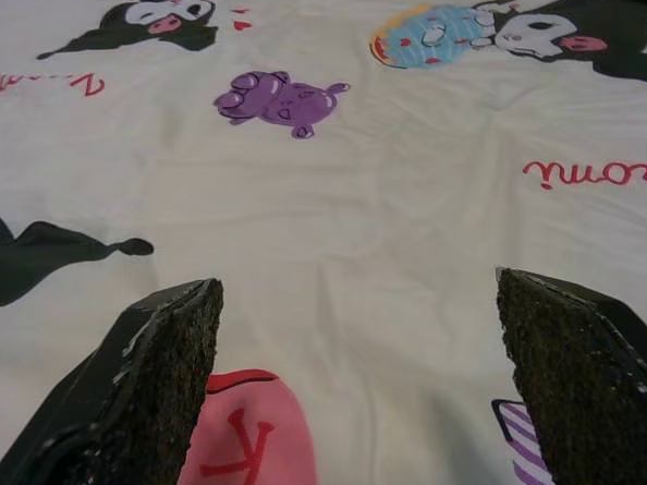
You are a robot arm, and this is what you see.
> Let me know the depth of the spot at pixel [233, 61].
17.8 inches
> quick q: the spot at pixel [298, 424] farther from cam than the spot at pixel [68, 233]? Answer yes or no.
no
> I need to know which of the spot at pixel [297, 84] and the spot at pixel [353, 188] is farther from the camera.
the spot at pixel [297, 84]
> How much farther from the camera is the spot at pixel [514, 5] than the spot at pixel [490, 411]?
12.5 inches
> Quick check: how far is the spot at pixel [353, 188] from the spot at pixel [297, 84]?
6.4 inches
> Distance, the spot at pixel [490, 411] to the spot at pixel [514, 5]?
18.7 inches
